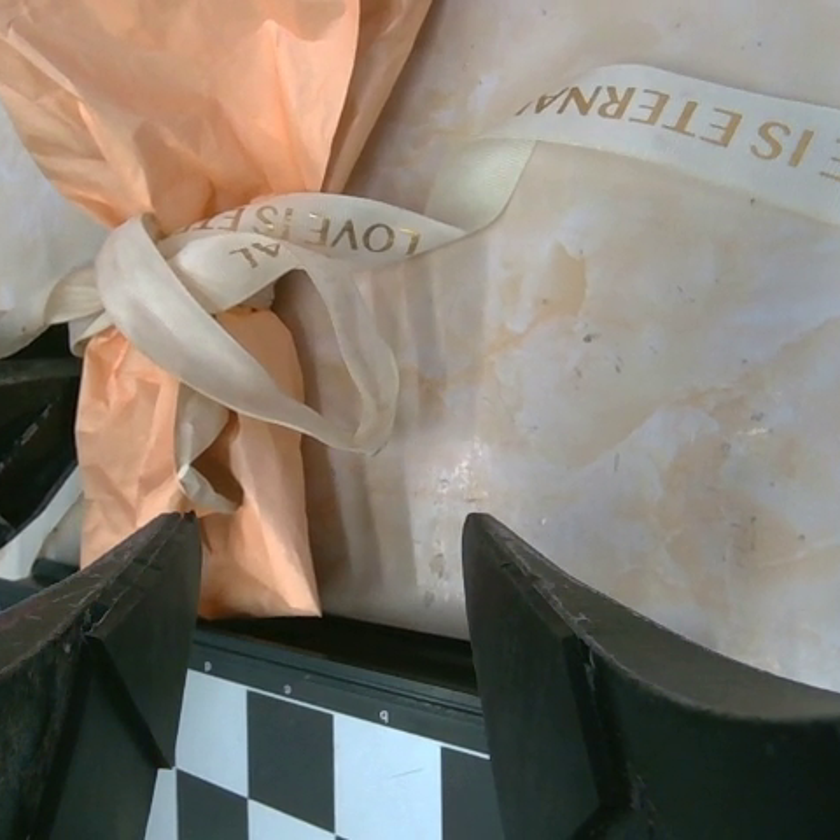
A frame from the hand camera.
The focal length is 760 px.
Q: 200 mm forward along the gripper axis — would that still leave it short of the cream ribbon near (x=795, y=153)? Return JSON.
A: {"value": false}
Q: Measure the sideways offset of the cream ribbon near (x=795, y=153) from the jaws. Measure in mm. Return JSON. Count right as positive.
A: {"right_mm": 109}
